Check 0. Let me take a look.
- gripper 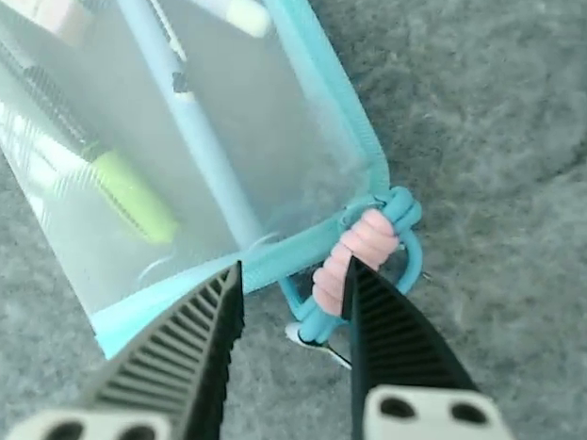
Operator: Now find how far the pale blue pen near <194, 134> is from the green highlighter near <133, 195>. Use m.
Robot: 0.034
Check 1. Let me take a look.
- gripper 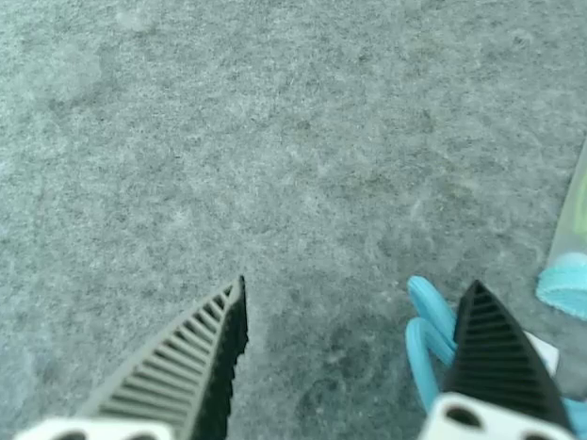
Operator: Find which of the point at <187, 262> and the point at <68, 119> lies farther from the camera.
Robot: point at <68, 119>
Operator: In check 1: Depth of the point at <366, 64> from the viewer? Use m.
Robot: 0.201
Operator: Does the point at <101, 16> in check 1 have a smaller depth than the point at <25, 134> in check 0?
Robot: no
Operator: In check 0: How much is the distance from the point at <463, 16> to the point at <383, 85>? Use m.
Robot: 0.037
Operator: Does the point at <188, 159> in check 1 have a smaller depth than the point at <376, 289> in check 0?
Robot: no
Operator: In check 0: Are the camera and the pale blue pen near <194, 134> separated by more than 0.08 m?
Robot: yes
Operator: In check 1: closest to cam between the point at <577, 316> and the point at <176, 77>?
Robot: point at <577, 316>
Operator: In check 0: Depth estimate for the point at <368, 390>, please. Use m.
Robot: 0.080
